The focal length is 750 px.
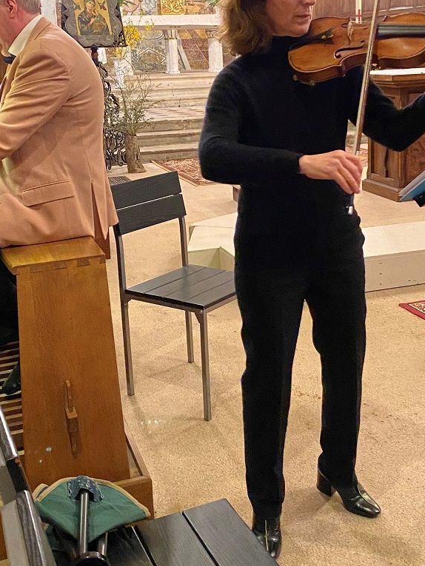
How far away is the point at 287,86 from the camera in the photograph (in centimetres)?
196

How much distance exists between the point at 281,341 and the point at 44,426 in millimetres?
775

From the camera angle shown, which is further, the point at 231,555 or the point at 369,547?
the point at 369,547

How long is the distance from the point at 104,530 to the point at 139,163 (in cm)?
742

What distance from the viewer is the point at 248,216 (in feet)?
6.71

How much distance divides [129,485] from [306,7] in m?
1.50

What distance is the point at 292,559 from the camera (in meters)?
2.25

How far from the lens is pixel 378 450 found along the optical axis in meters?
2.79

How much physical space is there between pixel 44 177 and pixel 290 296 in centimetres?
99

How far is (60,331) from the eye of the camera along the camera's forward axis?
228 centimetres

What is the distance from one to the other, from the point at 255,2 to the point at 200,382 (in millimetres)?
1897

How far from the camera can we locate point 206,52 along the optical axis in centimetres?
1526

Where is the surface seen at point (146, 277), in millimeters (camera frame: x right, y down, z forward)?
(-412, -38, 4794)

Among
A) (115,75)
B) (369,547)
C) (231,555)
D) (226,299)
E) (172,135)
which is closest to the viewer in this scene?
(231,555)

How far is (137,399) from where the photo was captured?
10.8 ft

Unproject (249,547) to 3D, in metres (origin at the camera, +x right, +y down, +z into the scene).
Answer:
(0.08, 0.52, 1.54)

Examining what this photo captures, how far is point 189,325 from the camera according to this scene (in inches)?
138

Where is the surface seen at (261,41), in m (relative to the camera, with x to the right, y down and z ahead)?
(0.13, -0.65, 1.95)

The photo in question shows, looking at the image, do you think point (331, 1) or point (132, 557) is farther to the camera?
point (331, 1)

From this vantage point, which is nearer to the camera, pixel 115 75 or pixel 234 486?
pixel 234 486

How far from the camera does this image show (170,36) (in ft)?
48.1

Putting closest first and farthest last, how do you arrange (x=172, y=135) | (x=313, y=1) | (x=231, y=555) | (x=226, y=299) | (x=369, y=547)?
(x=231, y=555)
(x=313, y=1)
(x=369, y=547)
(x=226, y=299)
(x=172, y=135)

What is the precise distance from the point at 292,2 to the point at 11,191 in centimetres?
114
